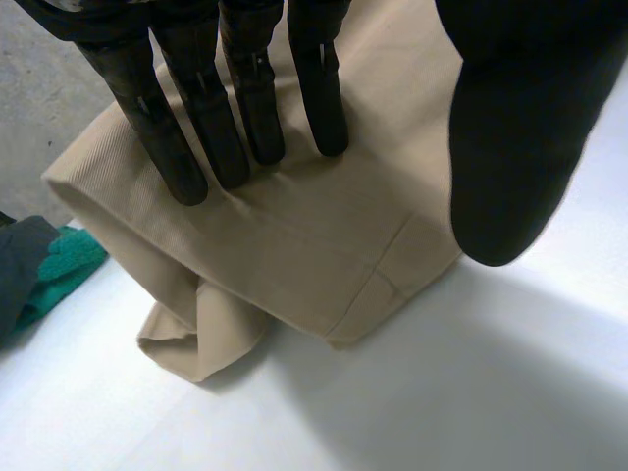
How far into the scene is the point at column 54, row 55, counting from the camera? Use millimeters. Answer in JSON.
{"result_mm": 540}

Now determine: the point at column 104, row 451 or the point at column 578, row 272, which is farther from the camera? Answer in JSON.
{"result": "point at column 104, row 451"}

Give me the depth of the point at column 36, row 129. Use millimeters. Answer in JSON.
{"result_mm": 553}

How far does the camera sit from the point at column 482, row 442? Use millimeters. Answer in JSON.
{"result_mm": 116}

